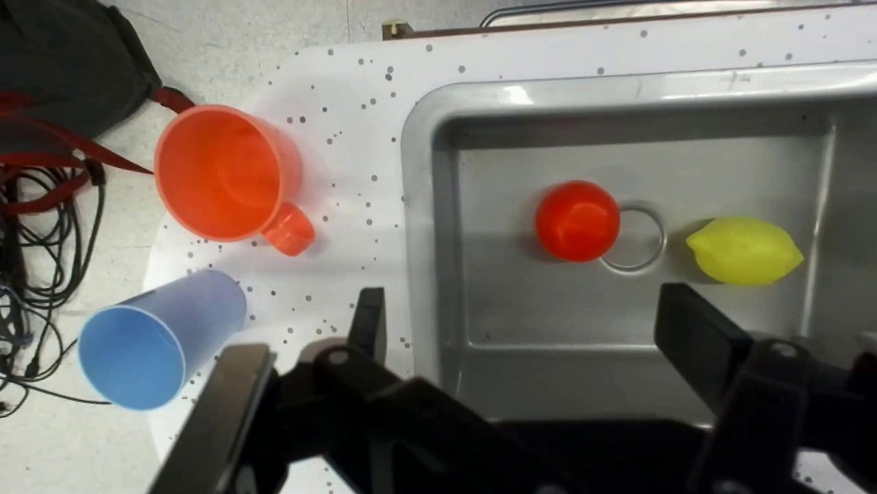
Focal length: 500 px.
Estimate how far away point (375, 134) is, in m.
0.245
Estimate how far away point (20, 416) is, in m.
1.011
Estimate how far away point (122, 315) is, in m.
0.220
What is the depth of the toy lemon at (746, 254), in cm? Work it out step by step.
Real span ≈ 4.1 cm
Edge pixels: (721, 217), (767, 285)
Span in the image = √((767 − 721)² + (285 − 217)²) = 82 px
Distance from the camera = focal length × real span / span in the image = 500 × 4.1 / 82 = 25.0 cm
